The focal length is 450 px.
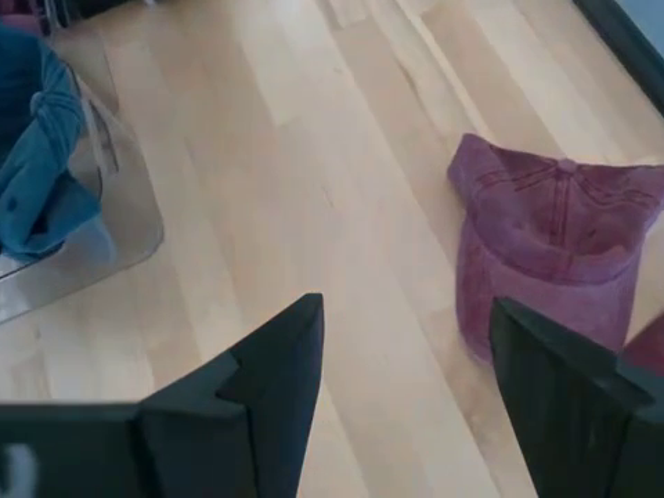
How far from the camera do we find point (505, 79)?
0.434 meters

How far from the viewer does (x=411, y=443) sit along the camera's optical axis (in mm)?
355

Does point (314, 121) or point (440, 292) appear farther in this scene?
point (314, 121)

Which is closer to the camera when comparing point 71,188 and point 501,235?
point 71,188

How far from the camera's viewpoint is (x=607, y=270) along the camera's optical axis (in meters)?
0.314

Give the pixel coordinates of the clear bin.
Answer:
(105,220)

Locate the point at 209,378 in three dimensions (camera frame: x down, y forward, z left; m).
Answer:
(0.019, 0.067, 0.018)

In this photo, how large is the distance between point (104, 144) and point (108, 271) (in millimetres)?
130

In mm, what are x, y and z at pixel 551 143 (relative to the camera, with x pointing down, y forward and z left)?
(-100, 406, -206)

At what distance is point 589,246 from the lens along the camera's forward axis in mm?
331

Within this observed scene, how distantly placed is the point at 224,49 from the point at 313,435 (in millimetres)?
414

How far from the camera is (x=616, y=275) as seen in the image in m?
0.321

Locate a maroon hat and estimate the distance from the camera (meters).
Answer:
(555, 242), 0.346 meters

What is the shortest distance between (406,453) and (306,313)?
0.307 metres

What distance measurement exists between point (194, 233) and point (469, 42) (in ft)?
1.117

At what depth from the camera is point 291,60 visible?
1.600ft

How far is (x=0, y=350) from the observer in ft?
1.476

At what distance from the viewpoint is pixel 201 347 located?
0.412 meters

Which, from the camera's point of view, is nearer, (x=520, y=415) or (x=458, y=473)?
(x=520, y=415)
